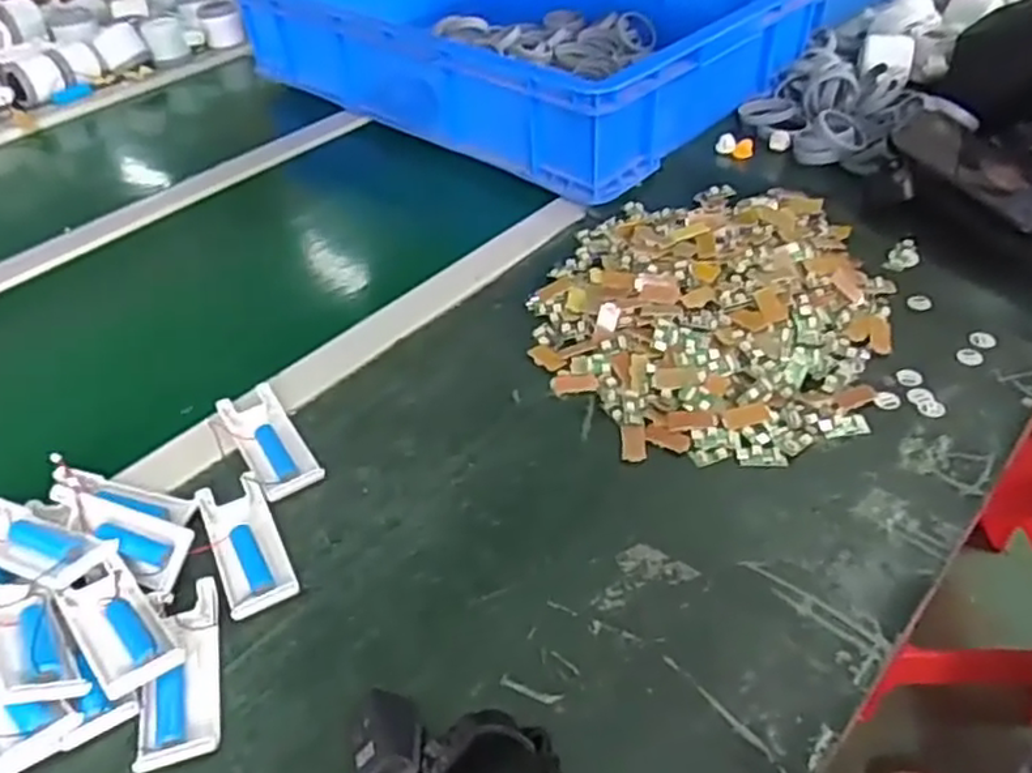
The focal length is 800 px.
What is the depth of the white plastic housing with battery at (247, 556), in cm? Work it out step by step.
Opposite edges: (208, 487), (249, 617)
True span ≈ 8.4 cm
Apparent span = √((249 - 208)² + (617 - 487)²) = 136 px
Depth = focal length × true span / apparent span = 800 × 8.4 / 136 = 49.4 cm
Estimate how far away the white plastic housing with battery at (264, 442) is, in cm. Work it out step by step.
Opposite edges: (227, 398), (290, 495)
True span ≈ 8.1 cm
Apparent span = √((290 - 227)² + (495 - 398)²) = 116 px
Depth = focal length × true span / apparent span = 800 × 8.1 / 116 = 55.9 cm
